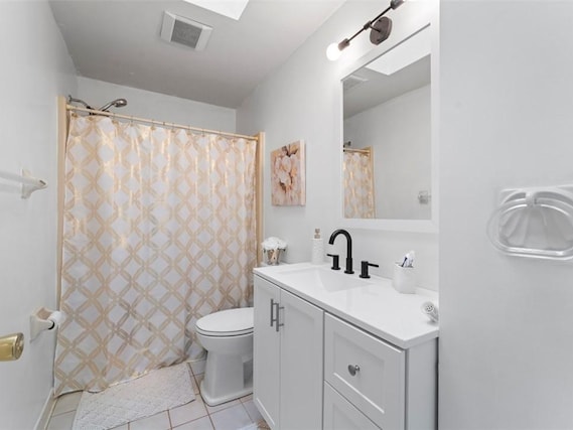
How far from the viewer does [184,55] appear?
206 centimetres

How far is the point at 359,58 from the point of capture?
1.48 meters

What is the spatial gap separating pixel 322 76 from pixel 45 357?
95.0 inches

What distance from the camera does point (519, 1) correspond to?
603 millimetres

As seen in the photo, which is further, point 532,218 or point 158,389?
point 158,389

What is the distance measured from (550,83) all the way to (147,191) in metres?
2.14

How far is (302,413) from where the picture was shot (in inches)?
42.8

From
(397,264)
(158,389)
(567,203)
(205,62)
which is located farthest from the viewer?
(205,62)

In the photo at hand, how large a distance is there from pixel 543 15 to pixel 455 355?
2.57ft

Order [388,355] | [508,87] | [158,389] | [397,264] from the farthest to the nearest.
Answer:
[158,389] > [397,264] > [388,355] > [508,87]

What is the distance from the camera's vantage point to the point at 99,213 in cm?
182

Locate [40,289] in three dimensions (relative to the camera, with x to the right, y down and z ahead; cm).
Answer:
(-134, 41, 141)

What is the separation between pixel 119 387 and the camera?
179 cm

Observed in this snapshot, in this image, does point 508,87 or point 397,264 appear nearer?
point 508,87

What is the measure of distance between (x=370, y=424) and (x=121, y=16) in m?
2.39

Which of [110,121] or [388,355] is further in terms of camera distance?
[110,121]

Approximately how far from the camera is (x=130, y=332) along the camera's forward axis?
1921mm

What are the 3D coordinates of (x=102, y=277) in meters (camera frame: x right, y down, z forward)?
(-1.29, 0.44, 1.83)

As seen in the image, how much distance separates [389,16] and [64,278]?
2.42 m

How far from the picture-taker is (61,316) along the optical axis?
4.54 ft

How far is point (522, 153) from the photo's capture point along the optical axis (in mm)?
597

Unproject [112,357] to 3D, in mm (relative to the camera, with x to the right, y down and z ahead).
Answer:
(-1229, 1007, 1844)

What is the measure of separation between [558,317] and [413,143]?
2.93 feet
